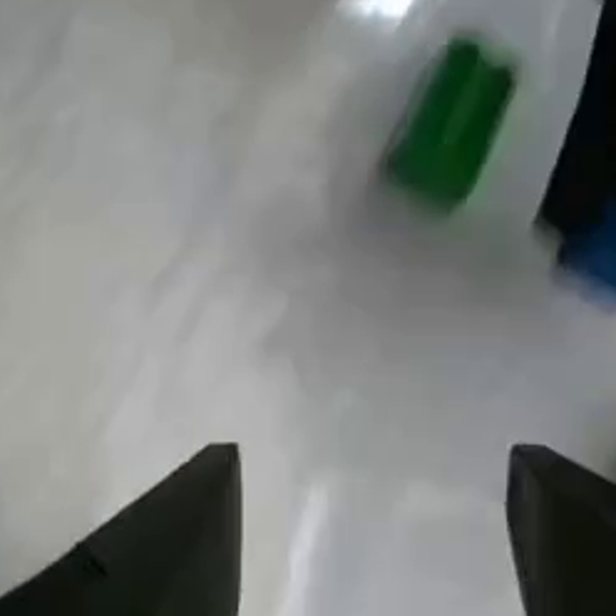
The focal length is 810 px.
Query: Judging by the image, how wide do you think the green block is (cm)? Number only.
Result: 3.0
